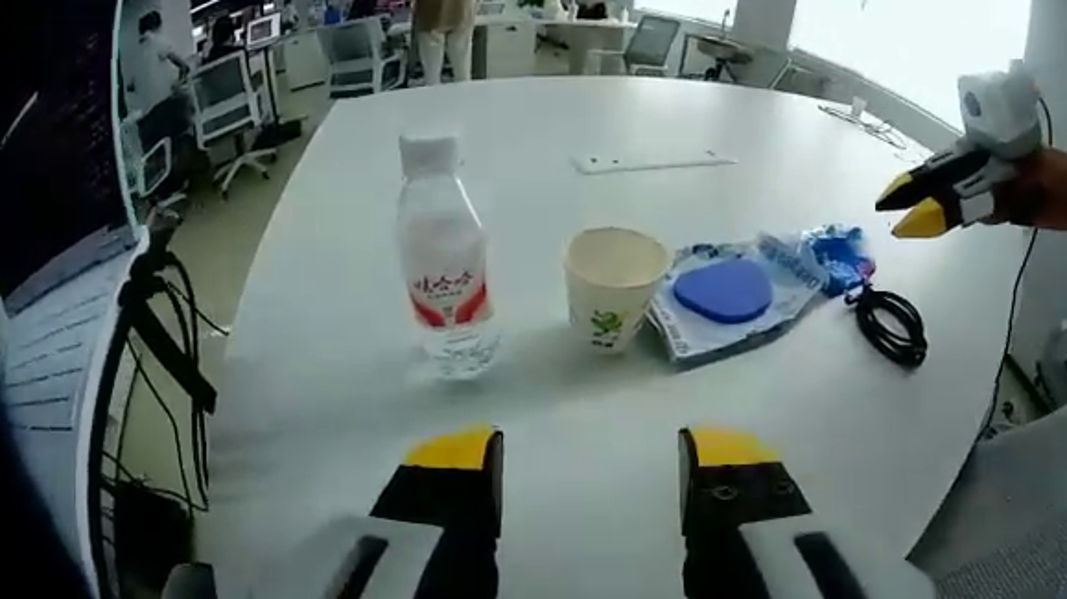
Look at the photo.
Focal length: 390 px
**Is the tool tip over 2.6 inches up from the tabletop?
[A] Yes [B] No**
A

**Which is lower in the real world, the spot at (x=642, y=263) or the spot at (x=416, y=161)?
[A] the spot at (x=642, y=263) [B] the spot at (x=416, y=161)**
A

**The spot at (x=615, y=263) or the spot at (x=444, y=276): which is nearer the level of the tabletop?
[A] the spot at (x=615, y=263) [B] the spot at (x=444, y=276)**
A

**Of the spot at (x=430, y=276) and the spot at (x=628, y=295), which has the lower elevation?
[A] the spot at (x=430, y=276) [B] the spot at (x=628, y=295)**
B

